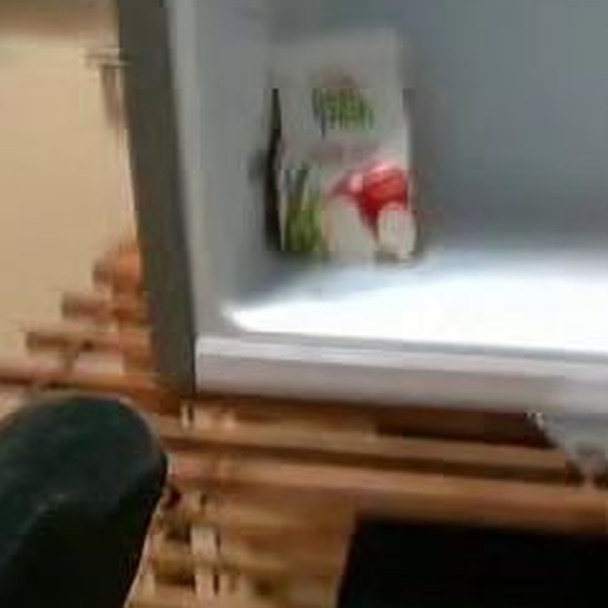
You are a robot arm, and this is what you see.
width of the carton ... 2.9 inches.
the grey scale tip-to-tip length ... Can't see any grey scale.
